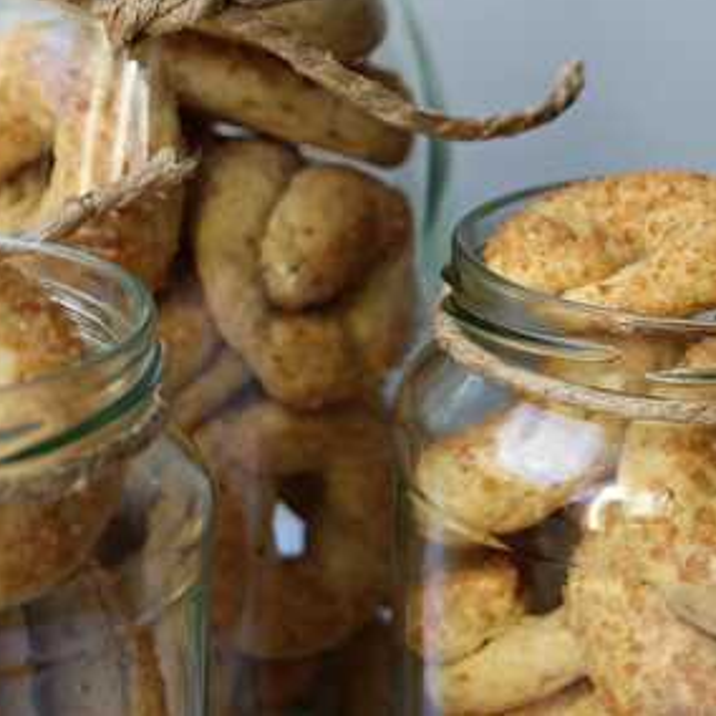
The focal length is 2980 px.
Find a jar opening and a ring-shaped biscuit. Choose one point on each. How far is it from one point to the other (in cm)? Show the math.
Jar opening: at (601, 326), depth ≈ 43.6 cm
Ring-shaped biscuit: at (313, 331), depth ≈ 49.7 cm
Difference across the image ≈ 4.8 cm
Depth difference = 49.7 − 43.6 = 6.1 cm
Total distance = √(difference across the image² + depth difference²) = √(4.8² + 6.1²) = 7.8 cm
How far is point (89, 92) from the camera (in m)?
0.480
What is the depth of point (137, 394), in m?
0.414
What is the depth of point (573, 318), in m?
0.438
